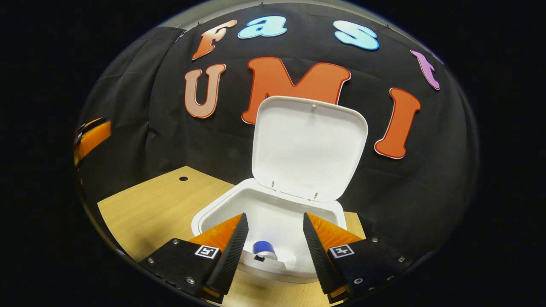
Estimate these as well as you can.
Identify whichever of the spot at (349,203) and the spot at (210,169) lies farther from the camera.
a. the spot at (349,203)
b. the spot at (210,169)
b

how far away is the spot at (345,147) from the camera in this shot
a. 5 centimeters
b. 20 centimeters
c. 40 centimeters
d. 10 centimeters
b

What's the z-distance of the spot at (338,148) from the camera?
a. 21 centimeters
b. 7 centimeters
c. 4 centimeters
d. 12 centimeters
a

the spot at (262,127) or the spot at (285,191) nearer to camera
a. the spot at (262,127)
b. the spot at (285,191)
a

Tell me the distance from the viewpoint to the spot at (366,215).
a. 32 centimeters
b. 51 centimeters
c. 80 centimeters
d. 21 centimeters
b

